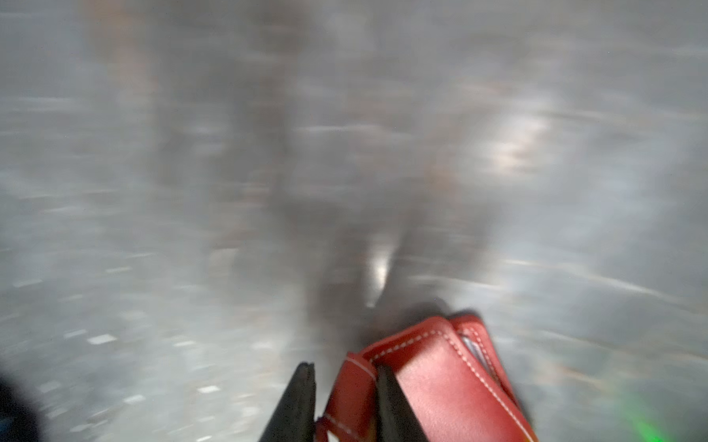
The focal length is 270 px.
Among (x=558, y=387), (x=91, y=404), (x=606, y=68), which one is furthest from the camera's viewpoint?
(x=91, y=404)

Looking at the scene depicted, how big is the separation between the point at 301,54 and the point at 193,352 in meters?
0.13

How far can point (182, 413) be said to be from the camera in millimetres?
152

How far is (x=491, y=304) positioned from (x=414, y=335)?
1.07 inches

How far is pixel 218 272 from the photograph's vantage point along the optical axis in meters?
0.10

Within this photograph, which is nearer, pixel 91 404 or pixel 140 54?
pixel 140 54

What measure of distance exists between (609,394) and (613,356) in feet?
0.06

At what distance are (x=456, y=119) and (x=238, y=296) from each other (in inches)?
3.66

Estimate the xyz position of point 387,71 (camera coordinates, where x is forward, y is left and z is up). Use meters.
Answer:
(0.062, -0.008, 0.032)

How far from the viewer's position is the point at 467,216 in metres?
0.08

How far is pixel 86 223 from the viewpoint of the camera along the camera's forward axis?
0.305 ft

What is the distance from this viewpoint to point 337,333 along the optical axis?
0.343 feet

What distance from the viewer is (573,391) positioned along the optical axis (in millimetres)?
100

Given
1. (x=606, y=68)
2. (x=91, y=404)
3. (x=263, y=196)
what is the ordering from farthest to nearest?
(x=91, y=404), (x=263, y=196), (x=606, y=68)

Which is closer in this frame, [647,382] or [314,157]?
[314,157]

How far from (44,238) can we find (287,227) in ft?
0.33

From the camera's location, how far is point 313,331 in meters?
0.11

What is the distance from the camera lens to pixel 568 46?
5.6 cm

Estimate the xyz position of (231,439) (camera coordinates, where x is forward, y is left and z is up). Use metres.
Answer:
(0.161, 0.076, -0.127)

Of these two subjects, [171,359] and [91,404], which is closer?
[171,359]

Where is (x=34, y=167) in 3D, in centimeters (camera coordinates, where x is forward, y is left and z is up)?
(8.4, 10.5, 1.7)

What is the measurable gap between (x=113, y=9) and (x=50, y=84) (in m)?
0.03

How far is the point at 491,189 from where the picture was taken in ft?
0.23
